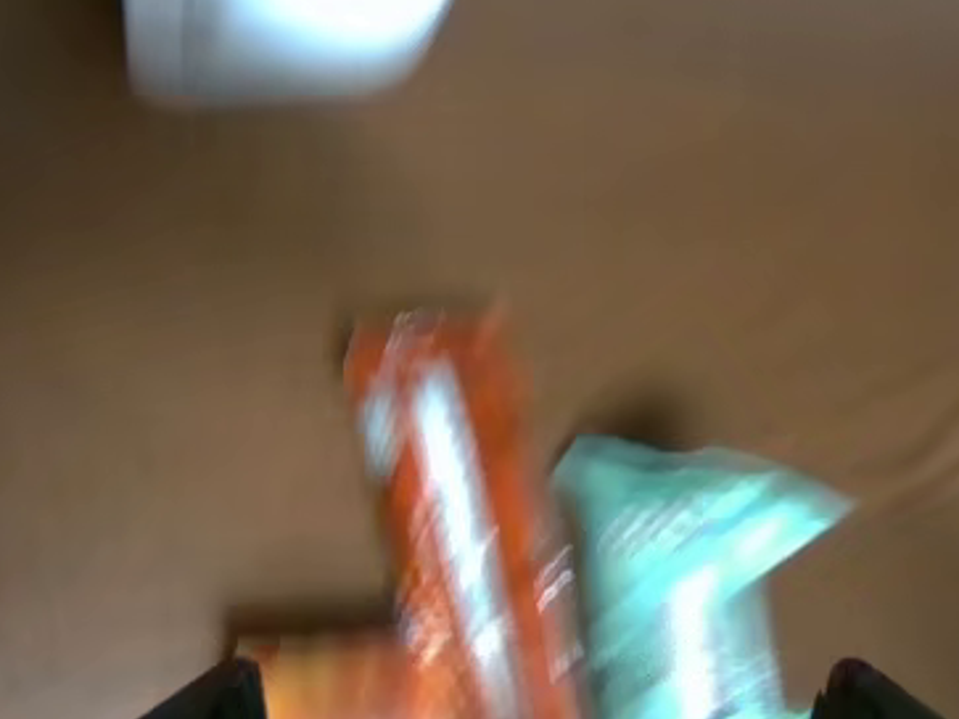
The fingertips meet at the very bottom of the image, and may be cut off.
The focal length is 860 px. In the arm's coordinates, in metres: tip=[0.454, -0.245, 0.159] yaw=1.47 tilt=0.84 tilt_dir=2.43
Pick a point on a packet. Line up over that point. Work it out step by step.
Packet: at (484, 574)
Going straight down, the gripper lands at: (208, 626)
Error right in the image ≈ 0.070 m
Error up in the image ≈ 0.014 m
Image right, in the arm's axes = (cos(yaw), sin(yaw)) = (cos(1.47), sin(1.47)) = (0.101, 0.995)
Image up, in the arm's axes = (-sin(yaw), cos(yaw)) = (-0.995, 0.101)
Move = error right * image right + error up * image up = 0.070 * (0.101, 0.995) + 0.014 * (-0.995, 0.101) = (-0.007, 0.071) m
New position = tip + move = (0.454, -0.245) + (-0.007, 0.071) = (0.447, -0.174) m
Distance to move = sqrt((-0.007)^2 + 0.071^2) = 0.071 m
Lined up before moving (within 0.02 m)? 0.071 >= 0.02, so no
